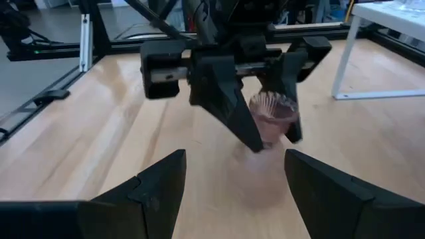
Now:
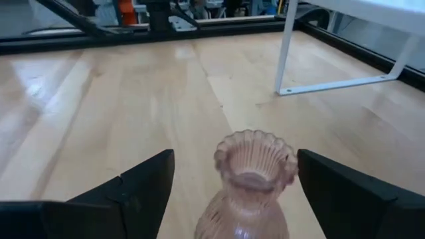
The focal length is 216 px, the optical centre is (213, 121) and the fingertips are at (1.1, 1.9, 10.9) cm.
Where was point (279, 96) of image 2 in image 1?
[336, 100]
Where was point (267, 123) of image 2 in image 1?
[320, 123]
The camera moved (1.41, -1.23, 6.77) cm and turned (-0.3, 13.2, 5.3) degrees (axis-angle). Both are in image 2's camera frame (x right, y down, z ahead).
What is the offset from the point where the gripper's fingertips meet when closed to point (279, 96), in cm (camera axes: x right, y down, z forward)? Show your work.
Same point in image 1: (336, 100)
Lens distortion: small
Without the rotation = (336, 100) rotated by (0.3, -13.2, -5.3) degrees = (275, 93)
Disparity in x = 275 - 279 = -4 px, too small to triangulate
Estimated depth ≈ 31.2 cm
Right of the camera = (x - centre x) × depth / focal length = (279 - 213) × 31.2 / 216 = 9.5 cm
Down from the camera = (y - centre y) × depth / focal length = (96 - 121) × 31.2 / 216 = -3.6 cm
From the fingertips = (right, down, depth) - fingertips = (9.5, -3.6, 31.2) - (1.1, 1.9, 10.9) = (8.4, -5.5, 20.3) cm
Would the fingertips close on that exact spot? no
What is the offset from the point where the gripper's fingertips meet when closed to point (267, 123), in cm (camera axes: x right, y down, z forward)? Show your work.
Same point in image 1: (320, 123)
Lens distortion: small
Without the rotation = (320, 123) rotated by (0.3, -13.2, -5.3) degrees = (263, 115)
Disparity in y = 115 - 123 = -8 px, too small to triangulate
Estimated depth ≈ 26.4 cm
Right of the camera = (x - centre x) × depth / focal length = (267 - 213) × 26.4 / 216 = 6.6 cm
Down from the camera = (y - centre y) × depth / focal length = (123 - 121) × 26.4 / 216 = 0.2 cm
From the fingertips = (right, down, depth) - fingertips = (6.6, 0.2, 26.4) - (1.1, 1.9, 10.9) = (5.5, -1.7, 15.5) cm
Would the fingertips close on that exact spot? no
